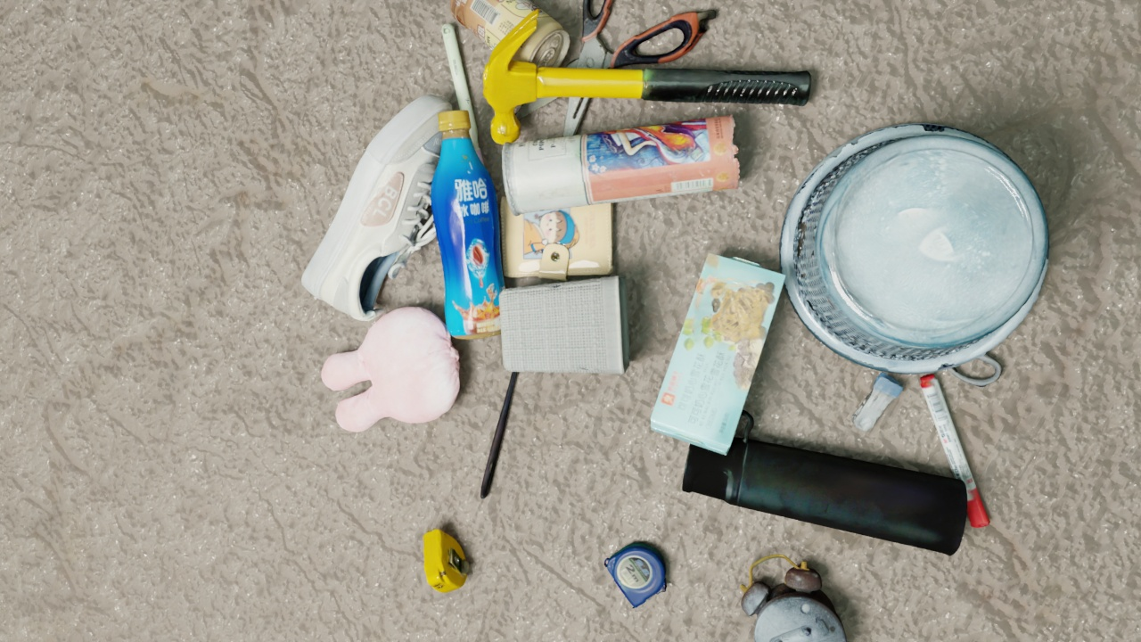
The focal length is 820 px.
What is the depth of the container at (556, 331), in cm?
78.4
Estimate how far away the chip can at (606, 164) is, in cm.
77.0
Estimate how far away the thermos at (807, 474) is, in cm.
75.2
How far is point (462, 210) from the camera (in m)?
0.769
